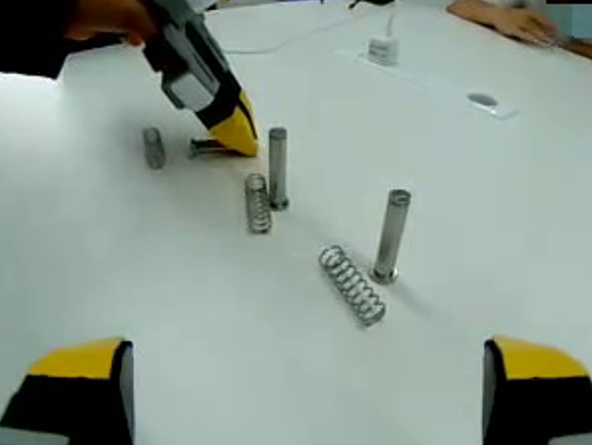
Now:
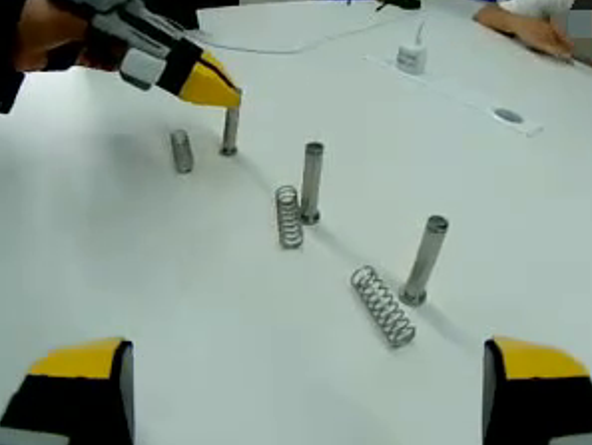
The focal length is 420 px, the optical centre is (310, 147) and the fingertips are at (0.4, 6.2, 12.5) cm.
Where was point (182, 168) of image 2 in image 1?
[154, 164]
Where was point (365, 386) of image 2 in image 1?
[342, 368]
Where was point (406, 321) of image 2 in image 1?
[375, 298]
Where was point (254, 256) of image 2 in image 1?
[225, 243]
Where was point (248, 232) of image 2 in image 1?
[219, 220]
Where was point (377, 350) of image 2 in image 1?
[349, 329]
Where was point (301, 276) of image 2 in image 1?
[271, 260]
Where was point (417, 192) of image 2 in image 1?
[388, 174]
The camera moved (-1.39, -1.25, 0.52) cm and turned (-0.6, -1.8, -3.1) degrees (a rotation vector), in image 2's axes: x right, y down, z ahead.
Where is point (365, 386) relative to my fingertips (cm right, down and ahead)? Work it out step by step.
Match in image 1: (342, 368)
Lens distortion: too large to triangulate
Depth by eye ≈ 17.9 cm
Right of the camera ≈ 2.7 cm
Down from the camera ≈ 11.5 cm
From the fingertips = (right, down, depth) − fingertips = (2.7, 11.5, 17.9) − (0.4, 6.2, 12.5) = (2.3, 5.3, 5.4) cm
Would the fingertips close on that exact spot? no
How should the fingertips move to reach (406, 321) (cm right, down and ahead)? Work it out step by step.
Match in image 1: (375, 298)
Lens distortion: too large to triangulate
Depth by eye ≈ 20.5 cm
Right of the camera ≈ 5.1 cm
Down from the camera ≈ 9.2 cm
From the fingertips = (right, down, depth) − fingertips = (5.1, 9.2, 20.5) − (0.4, 6.2, 12.5) = (4.7, 3.0, 8.0) cm
Would the fingertips close on that exact spot? no
